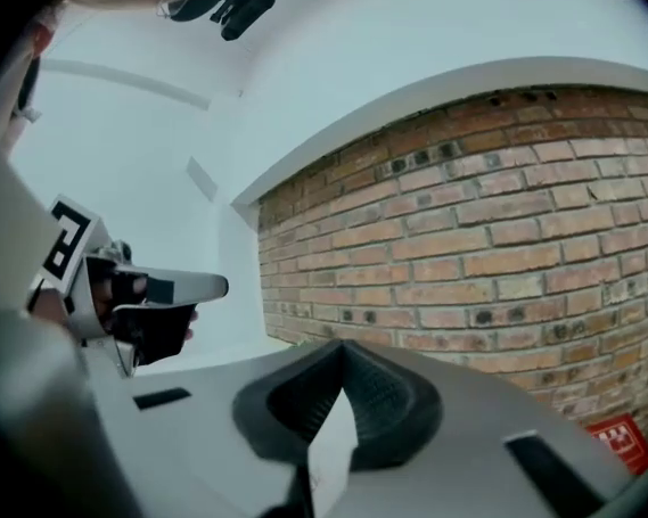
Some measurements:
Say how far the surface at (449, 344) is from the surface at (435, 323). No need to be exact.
6 centimetres

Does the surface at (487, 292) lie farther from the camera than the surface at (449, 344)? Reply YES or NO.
NO

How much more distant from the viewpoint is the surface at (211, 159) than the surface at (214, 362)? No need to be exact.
20 centimetres

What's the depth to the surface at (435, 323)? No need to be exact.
35 centimetres

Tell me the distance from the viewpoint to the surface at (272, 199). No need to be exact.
80 centimetres

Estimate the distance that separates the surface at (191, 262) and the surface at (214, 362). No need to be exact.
48 centimetres

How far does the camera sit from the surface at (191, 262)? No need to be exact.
74 centimetres

